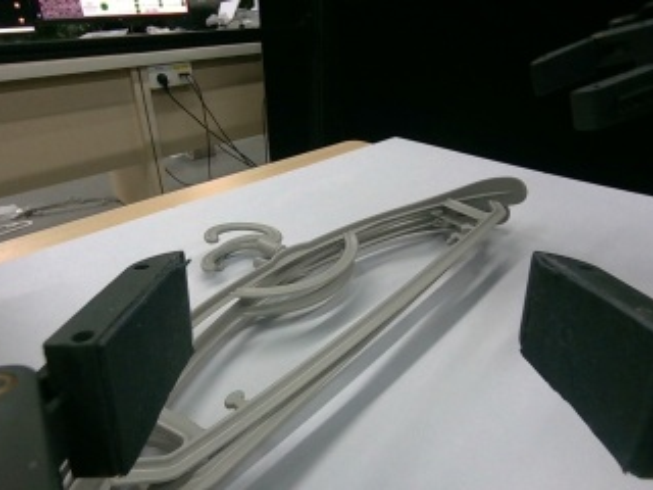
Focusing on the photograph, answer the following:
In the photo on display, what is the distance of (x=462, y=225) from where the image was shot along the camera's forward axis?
40.0 cm

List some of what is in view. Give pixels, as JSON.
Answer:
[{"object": "hangers", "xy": [347, 266]}]

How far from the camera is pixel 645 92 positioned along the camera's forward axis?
234 mm

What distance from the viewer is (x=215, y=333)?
0.296m

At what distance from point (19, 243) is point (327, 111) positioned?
1198 mm

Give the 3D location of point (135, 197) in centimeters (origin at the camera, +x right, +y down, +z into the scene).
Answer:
(-86.2, -21.7, 197.9)

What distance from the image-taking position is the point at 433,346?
29.8 centimetres

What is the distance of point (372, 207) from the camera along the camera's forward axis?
495 millimetres

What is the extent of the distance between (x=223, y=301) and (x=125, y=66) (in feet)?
4.936

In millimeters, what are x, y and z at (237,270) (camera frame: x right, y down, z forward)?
(-77, 22, 385)

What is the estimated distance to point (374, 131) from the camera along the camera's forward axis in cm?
143.3

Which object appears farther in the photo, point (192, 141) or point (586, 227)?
point (192, 141)

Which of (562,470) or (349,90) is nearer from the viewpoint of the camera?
(562,470)

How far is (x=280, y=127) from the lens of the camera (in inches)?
61.87

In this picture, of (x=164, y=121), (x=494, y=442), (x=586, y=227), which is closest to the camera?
(x=494, y=442)

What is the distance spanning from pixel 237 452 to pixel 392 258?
0.777 feet

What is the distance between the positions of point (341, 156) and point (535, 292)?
0.579 m

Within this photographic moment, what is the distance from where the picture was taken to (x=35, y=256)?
16.20 inches
